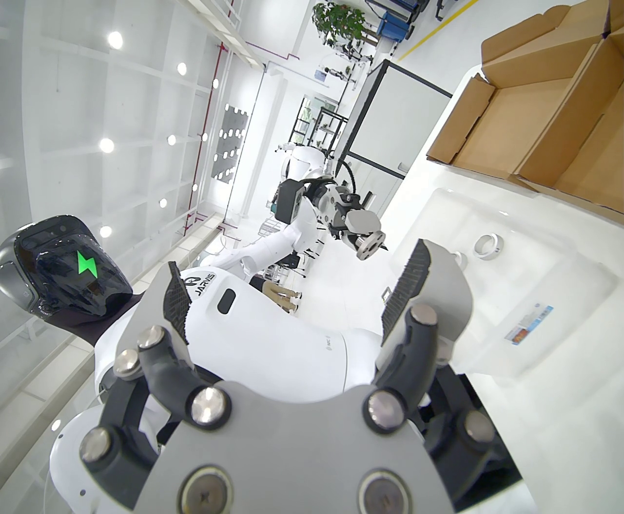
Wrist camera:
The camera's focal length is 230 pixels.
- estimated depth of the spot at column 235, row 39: 4.89 m
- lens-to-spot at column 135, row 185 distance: 4.51 m
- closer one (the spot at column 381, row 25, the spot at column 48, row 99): the spot at column 48, row 99
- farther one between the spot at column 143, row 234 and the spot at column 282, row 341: the spot at column 143, row 234
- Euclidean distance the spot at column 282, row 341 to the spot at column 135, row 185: 5.32 m
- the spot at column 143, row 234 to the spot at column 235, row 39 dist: 4.78 m
